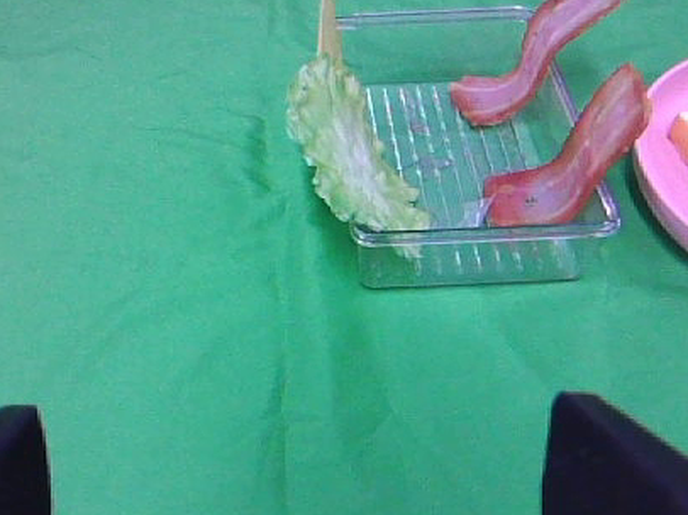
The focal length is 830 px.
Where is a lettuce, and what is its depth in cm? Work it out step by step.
Position in the image: (360, 188)
Edge pixels: (300, 67), (387, 228)
Size in the image = sqrt((387 - 300)^2 + (228 - 67)^2) = 183 px
Physical size ≈ 9.5 cm
Distance from the camera = focal length * physical size / size in the image = 830 * 9.5 / 183 = 43.1 cm
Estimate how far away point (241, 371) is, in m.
0.42
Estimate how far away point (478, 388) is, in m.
0.41
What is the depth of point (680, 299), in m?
0.44
